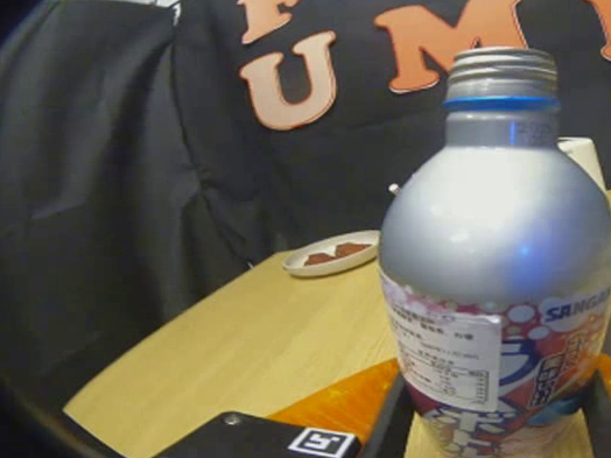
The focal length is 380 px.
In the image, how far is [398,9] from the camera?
0.684m

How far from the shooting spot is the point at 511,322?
7.2cm

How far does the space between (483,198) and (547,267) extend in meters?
0.022

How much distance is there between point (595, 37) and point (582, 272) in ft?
2.571

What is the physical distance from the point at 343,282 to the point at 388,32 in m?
0.594

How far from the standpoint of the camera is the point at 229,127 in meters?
0.964

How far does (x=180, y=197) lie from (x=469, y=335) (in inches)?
37.95

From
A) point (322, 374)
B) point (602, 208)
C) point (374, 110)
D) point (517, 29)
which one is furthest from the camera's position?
point (374, 110)

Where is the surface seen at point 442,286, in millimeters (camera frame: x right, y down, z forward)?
(29, 15, 79)

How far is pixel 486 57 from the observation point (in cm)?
7.5

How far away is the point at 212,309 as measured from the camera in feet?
2.105

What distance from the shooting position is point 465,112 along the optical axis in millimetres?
83

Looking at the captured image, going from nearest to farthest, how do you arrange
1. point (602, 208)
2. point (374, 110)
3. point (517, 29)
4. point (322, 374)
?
point (602, 208) → point (322, 374) → point (517, 29) → point (374, 110)

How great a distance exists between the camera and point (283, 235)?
100.1 cm

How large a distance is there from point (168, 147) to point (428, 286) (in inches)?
39.56

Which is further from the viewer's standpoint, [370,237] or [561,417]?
[370,237]

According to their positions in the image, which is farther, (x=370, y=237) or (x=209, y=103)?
(x=209, y=103)

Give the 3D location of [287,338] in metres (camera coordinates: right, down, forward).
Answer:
(-0.028, 0.135, 0.413)

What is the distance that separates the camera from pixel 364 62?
755 millimetres

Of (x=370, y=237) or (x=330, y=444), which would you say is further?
(x=370, y=237)

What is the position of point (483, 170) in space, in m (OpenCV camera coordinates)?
(0.039, -0.015, 0.078)

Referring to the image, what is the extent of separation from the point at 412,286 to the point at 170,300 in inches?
38.24

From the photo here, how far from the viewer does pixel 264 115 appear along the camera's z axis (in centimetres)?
91.2
